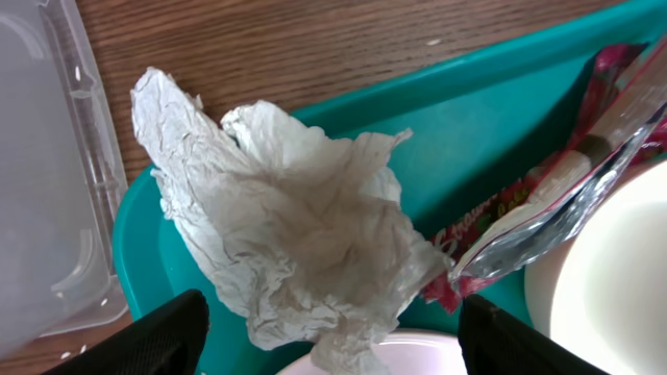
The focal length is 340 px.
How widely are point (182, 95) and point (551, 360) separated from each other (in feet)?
0.485

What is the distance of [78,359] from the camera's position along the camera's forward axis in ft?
0.189

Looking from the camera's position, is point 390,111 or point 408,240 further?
point 390,111

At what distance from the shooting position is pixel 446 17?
155 millimetres

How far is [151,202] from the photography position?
16.8cm

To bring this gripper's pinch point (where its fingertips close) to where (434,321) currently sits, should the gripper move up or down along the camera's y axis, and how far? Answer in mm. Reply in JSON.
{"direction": "down", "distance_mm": 31}

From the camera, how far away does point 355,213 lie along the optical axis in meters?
0.130

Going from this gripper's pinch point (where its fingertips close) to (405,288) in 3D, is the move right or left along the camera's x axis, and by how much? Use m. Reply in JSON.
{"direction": "right", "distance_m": 0.026}

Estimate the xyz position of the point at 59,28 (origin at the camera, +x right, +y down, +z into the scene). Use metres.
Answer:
(-0.142, -0.083, 0.173)

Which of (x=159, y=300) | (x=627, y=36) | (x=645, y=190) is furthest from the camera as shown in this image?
(x=159, y=300)

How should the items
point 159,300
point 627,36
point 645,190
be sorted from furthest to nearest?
point 159,300 > point 627,36 > point 645,190

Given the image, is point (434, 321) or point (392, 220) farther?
point (434, 321)

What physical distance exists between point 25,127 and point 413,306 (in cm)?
22.5

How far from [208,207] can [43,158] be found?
0.115 meters

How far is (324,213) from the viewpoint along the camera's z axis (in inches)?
5.38

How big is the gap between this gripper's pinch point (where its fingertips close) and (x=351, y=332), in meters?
0.041

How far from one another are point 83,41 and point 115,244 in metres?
0.106

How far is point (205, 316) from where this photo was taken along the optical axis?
9.7 centimetres

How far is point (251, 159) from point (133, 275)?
0.090 metres

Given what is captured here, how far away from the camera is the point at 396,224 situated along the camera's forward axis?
11.9 centimetres

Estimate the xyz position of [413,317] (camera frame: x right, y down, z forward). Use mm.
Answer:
(39, 63, 165)

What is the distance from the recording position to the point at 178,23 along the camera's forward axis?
0.168m

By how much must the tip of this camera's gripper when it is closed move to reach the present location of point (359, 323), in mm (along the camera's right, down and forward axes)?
(10, 17, 31)

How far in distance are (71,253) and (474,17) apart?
238 mm

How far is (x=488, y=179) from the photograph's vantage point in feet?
0.515

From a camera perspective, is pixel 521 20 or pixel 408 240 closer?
pixel 408 240

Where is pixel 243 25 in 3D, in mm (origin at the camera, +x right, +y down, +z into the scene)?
(-44, -80, 165)
